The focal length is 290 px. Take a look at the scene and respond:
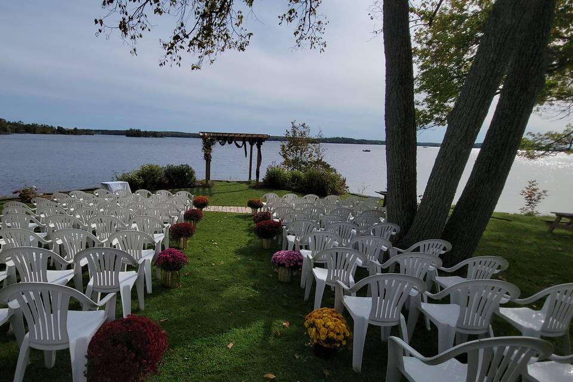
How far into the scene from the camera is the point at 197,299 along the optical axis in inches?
159

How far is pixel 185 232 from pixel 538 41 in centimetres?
687

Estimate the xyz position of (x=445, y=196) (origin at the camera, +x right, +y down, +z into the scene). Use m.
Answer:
(2.66, 0.08, 4.91)

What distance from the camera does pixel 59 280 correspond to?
3.22 m

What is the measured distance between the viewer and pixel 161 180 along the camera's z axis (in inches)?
574

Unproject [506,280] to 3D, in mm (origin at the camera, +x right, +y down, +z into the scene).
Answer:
(4019, 1630, 5363)

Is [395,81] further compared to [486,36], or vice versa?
[395,81]

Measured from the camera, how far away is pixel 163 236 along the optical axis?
5.21 meters

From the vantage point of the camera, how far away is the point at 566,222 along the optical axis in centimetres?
1115

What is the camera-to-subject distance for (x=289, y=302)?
4.14 meters

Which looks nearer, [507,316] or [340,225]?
[507,316]

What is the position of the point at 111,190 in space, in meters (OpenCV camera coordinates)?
(-6.38, -0.03, 10.73)

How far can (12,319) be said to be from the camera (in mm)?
2625

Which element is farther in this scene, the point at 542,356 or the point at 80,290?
the point at 80,290

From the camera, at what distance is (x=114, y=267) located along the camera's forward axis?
3.15m

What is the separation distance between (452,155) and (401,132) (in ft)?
3.46

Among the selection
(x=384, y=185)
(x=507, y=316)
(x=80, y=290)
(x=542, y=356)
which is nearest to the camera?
(x=542, y=356)

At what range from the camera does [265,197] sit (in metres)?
13.3

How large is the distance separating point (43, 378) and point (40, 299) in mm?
971

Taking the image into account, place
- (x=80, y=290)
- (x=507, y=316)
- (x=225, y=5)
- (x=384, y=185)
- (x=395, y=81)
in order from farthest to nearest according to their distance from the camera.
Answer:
(x=384, y=185) → (x=225, y=5) → (x=395, y=81) → (x=80, y=290) → (x=507, y=316)

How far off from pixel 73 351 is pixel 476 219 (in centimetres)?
568

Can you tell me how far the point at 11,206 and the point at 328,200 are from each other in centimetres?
753

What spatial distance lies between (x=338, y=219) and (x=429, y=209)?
1.68 meters
